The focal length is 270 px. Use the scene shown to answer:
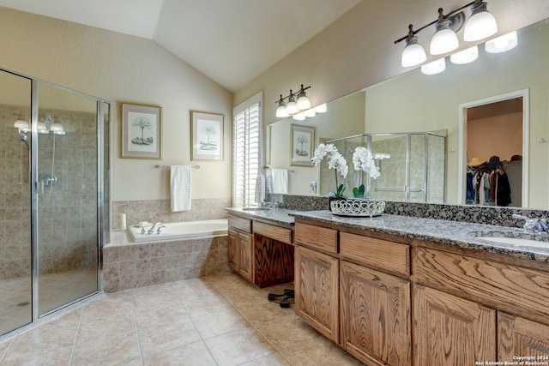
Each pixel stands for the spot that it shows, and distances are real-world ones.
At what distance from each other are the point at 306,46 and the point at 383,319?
2.47 meters

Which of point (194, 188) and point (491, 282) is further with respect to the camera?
point (194, 188)

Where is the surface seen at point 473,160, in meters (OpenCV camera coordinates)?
(1.10, -0.12, 1.52)

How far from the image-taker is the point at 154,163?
375 centimetres

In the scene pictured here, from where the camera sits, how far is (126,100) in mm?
3582

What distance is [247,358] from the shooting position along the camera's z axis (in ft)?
5.51

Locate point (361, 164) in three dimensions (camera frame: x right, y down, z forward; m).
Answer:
(0.68, -0.15, 2.15)

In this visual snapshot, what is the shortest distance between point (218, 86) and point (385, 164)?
3.05 m

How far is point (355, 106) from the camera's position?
7.23 feet

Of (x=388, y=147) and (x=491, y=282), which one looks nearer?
(x=491, y=282)

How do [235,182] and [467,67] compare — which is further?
[235,182]

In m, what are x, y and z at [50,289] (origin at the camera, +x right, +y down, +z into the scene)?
(-2.00, 0.95, 2.45)

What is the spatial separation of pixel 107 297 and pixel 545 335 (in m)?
3.10

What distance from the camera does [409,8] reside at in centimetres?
176

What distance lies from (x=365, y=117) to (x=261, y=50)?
1.64 metres

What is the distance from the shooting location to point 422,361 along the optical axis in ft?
3.94

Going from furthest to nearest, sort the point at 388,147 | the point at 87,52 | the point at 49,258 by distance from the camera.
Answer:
the point at 87,52 → the point at 49,258 → the point at 388,147

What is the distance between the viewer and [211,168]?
13.6 feet

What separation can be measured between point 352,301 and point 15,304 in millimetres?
2702

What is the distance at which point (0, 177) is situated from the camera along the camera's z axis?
8.76 feet

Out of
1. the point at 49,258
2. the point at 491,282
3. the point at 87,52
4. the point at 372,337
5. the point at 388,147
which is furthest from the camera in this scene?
the point at 87,52

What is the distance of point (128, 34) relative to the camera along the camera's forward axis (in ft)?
11.8

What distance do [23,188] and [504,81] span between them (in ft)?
11.9
